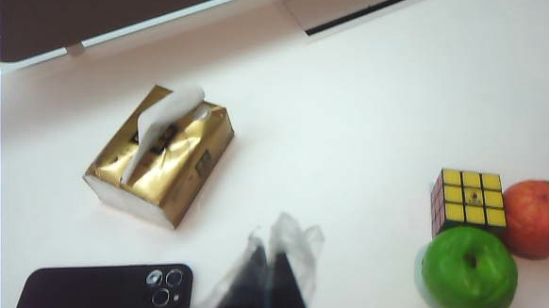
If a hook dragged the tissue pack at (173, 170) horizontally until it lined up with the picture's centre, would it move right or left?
Right
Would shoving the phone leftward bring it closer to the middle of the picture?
No
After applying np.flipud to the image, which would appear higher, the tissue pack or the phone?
The phone
